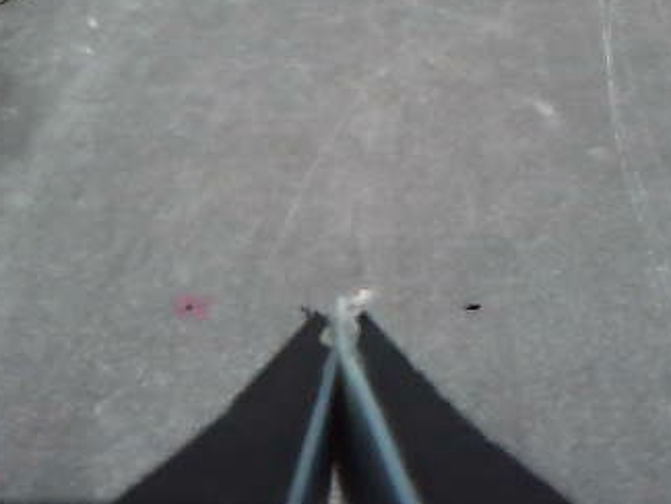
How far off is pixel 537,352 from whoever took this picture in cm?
28.1 centimeters
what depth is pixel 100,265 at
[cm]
31.0 centimeters
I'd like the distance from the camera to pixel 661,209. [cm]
33.0 centimeters
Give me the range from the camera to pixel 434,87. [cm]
39.1 centimeters
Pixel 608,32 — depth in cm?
42.6 centimeters
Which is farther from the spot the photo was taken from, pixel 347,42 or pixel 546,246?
pixel 347,42
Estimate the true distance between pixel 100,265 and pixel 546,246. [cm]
14.9 centimeters
